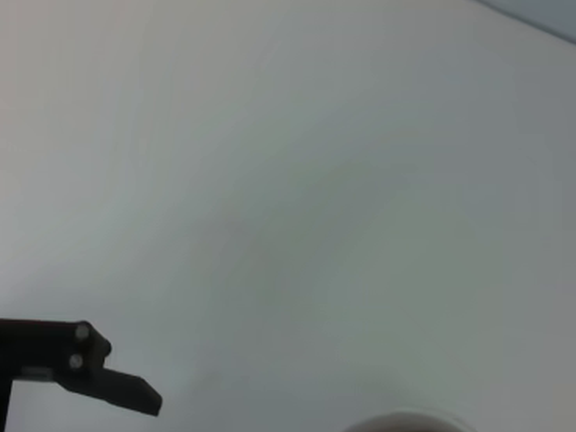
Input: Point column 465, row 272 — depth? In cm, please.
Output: 45.9 cm.
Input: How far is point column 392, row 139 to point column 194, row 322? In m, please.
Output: 0.146 m.
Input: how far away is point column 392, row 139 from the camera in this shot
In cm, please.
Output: 51.6 cm.
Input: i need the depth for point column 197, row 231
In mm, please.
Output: 515 mm.
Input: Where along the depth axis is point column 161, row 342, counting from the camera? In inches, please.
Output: 19.0 in.
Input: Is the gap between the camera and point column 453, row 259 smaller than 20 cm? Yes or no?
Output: No.
